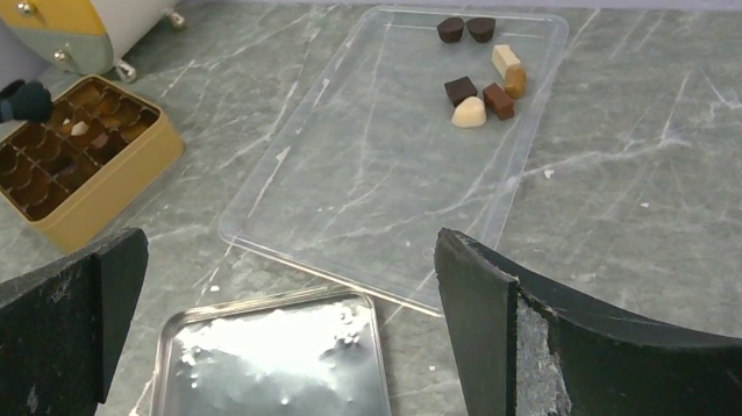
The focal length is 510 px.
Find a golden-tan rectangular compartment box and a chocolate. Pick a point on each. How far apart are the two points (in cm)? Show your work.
Golden-tan rectangular compartment box: pixel (72, 165), depth ≈ 56.2 cm
Chocolate: pixel (452, 26), depth ≈ 58.8 cm
Offset in the image plane ≈ 46.2 cm
Depth offset = 58.8 − 56.2 = 2.6 cm
Straight-line distance = √(offset in the image plane² + depth offset²) = √(46.2² + 2.6²) = 46.3 cm
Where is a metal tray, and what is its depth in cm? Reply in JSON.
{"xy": [270, 372], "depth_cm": 39.5}
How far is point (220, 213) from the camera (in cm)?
51.7
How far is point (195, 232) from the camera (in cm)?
50.8
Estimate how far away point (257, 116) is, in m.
0.600
